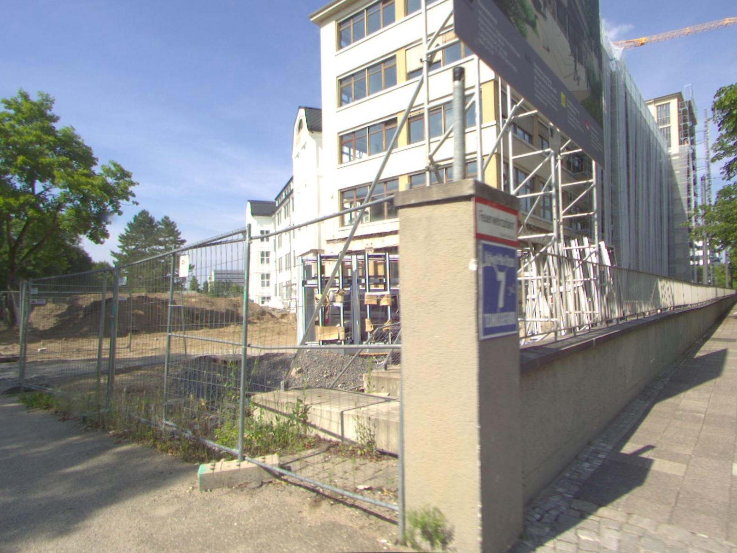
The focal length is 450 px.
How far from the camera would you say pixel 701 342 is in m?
12.4

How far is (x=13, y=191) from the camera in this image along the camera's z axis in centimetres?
2131

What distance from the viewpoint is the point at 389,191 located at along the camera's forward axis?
32.2 metres

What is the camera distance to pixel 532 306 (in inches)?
131

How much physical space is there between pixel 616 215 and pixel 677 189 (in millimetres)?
33691

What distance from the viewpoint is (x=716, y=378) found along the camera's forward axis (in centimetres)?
736

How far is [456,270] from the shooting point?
2.31 m

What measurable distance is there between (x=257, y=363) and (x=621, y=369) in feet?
23.5

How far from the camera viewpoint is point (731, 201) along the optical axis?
20913 mm

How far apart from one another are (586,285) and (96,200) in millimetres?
24458

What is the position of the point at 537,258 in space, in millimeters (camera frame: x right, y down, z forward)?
(1355, -137, 3557)

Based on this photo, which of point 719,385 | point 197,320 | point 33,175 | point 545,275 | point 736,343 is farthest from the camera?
point 197,320

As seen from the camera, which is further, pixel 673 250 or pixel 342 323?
pixel 673 250

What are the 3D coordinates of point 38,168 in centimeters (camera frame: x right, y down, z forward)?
(-1545, -486, 2208)

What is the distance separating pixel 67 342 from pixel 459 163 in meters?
20.1

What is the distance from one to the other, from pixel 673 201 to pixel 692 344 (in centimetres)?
6227

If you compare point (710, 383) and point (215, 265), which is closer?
point (215, 265)

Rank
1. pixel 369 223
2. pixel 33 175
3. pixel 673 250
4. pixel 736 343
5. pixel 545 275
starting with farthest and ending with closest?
pixel 673 250 → pixel 369 223 → pixel 33 175 → pixel 736 343 → pixel 545 275

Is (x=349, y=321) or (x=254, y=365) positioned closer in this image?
(x=254, y=365)

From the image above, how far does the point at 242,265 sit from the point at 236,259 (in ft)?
0.28

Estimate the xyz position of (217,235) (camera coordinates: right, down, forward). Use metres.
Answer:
(-1.36, -0.36, 4.15)

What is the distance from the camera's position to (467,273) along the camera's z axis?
90.0 inches

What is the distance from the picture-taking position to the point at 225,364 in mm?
10399
